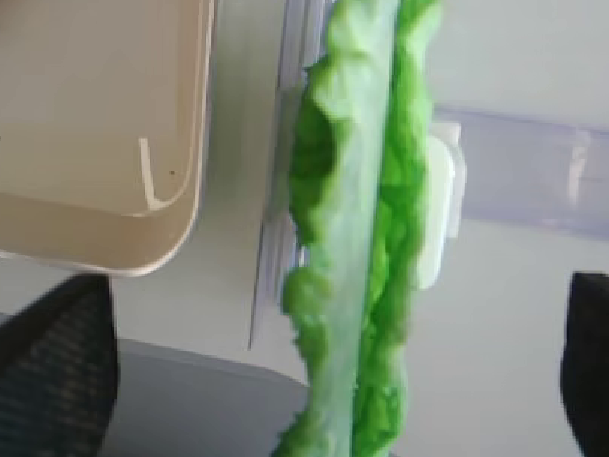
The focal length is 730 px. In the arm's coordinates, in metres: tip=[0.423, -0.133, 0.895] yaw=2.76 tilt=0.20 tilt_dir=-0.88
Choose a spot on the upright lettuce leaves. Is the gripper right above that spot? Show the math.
Upright lettuce leaves: at (358, 224)
Spot straight below the gripper: (338, 321)
Error right in the picture ≈ 0.004 m
Error up in the picture ≈ 0.020 m
Picture right, in the arm's axes = (cos(yaw), sin(yaw)) = (cos(2.76), sin(2.76)) = (-0.928, 0.372)
Picture up, in the arm's axes = (-sin(yaw), cos(yaw)) = (-0.372, -0.928)
Move = error right * picture right + error up * picture up = 0.004 * (-0.928, 0.372) + 0.020 * (-0.372, -0.928) = (-0.011, -0.017) m
New position = tip + move = (0.423, -0.133) + (-0.011, -0.017) = (0.412, -0.150) m
Distance to move = sqrt((-0.011)^2 + (-0.017)^2) = 0.02025 m
Lined up (within 0.02 m)? 0.02025 >= 0.02, so no
